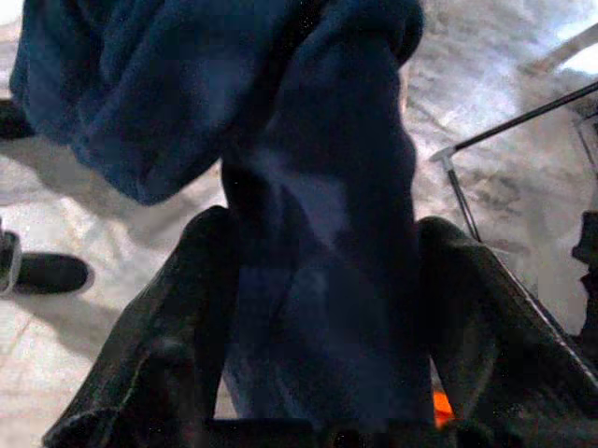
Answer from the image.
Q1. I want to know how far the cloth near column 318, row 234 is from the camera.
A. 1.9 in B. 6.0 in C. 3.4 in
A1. C

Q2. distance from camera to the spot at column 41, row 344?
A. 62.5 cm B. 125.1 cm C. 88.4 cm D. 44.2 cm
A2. A

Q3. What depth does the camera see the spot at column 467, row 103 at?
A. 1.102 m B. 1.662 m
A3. A

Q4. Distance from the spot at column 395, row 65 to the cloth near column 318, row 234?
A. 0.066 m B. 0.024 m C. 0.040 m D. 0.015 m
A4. C

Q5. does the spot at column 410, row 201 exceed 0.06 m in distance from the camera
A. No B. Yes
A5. B

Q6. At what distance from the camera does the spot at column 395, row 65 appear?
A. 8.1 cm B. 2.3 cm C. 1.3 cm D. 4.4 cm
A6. A

